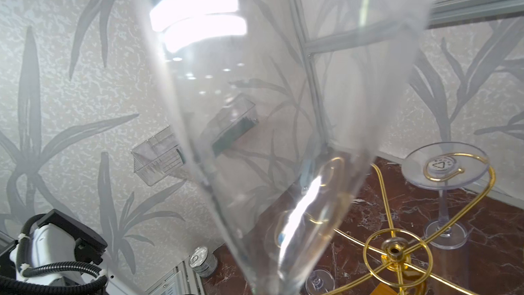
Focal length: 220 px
true width of the can (inches) = 3.6
the can depth value (inches) = 27.9
